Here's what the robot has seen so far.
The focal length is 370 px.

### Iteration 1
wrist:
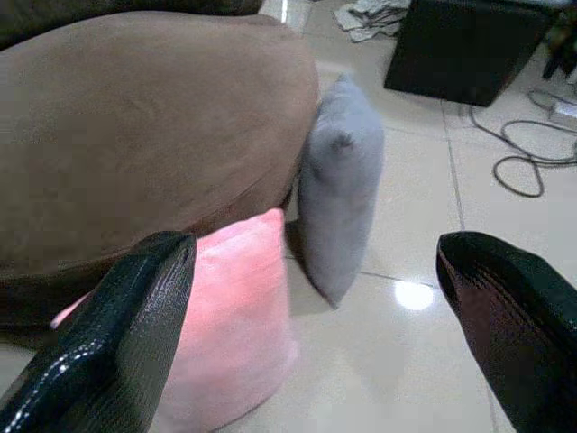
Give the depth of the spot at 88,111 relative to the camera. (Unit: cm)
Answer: 49.5 centimetres
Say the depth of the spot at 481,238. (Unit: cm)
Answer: 8.7 centimetres
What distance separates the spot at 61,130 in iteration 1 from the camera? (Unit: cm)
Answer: 47.4 centimetres
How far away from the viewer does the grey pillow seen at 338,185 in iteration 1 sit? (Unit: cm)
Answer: 59.0 centimetres

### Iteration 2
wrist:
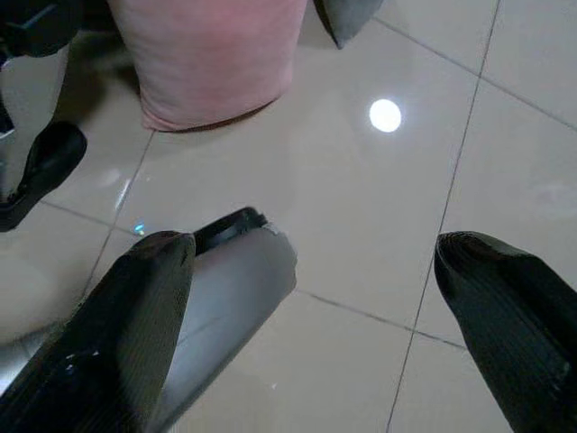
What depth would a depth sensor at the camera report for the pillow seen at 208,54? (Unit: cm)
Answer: 42.6 centimetres
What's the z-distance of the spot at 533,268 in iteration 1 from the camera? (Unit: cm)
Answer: 7.2 centimetres
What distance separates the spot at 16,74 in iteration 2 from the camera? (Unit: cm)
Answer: 34.4 centimetres

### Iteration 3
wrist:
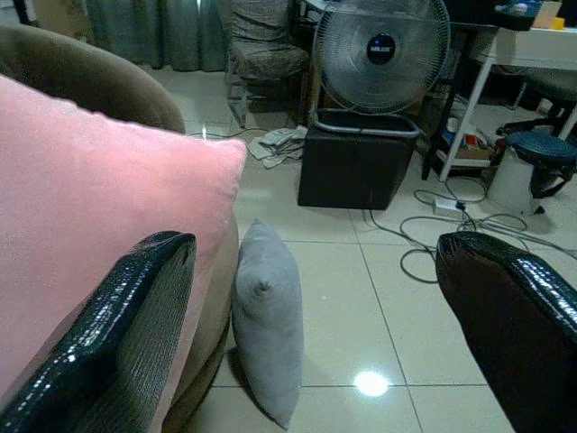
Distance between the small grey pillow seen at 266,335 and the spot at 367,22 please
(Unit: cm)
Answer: 106.3 centimetres
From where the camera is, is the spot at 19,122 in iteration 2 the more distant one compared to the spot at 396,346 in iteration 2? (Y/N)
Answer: N
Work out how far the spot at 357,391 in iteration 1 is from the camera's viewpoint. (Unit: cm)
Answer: 67.2 centimetres
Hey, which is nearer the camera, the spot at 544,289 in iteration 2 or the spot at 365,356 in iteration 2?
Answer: The spot at 544,289 in iteration 2
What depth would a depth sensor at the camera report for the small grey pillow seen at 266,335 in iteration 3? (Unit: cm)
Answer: 69.9 centimetres
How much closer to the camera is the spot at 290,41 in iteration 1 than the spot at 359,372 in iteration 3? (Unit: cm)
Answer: 20.3 centimetres
